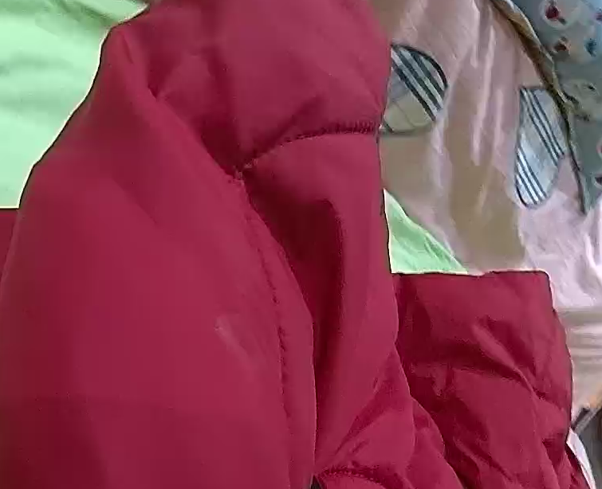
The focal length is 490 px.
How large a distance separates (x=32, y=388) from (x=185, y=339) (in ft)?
0.073

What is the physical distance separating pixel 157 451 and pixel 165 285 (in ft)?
0.078

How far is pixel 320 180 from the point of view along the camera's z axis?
10.7 centimetres

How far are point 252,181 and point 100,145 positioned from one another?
1.26 inches

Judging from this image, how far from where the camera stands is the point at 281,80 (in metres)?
0.108

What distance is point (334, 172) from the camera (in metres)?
0.110

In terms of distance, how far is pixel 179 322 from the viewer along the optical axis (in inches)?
2.67

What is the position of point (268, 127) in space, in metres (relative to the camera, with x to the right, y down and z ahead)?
(-0.006, -0.025, 0.104)

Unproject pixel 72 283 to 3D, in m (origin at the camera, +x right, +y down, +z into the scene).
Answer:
(-0.031, 0.005, 0.063)

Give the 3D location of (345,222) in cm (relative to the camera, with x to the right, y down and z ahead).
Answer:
(1.0, -0.5, 10.8)

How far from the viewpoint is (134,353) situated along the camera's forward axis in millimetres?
62

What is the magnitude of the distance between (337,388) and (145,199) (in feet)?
0.179

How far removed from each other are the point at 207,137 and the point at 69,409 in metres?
0.059

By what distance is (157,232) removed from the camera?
0.073 metres

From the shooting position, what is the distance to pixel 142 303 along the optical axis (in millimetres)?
66

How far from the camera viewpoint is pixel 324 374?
3.94 inches

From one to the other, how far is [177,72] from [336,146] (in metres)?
0.039

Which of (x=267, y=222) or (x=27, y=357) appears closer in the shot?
(x=27, y=357)

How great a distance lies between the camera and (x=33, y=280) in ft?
0.212

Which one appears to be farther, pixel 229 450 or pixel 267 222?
pixel 267 222
